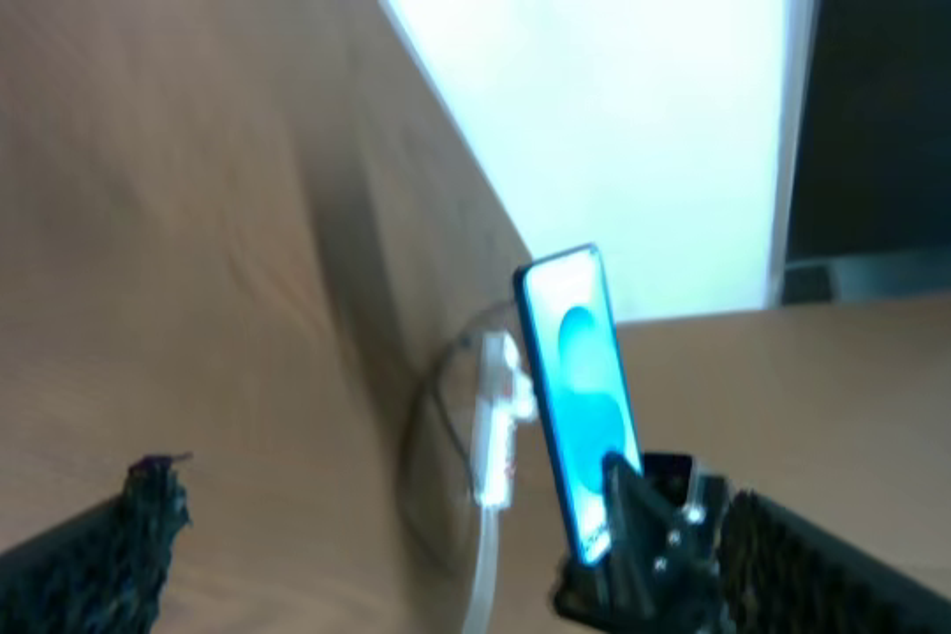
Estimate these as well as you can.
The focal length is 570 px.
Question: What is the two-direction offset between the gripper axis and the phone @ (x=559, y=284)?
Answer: right: 5.4 centimetres, down: 3.9 centimetres

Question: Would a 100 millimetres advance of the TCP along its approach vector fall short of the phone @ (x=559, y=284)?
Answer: yes

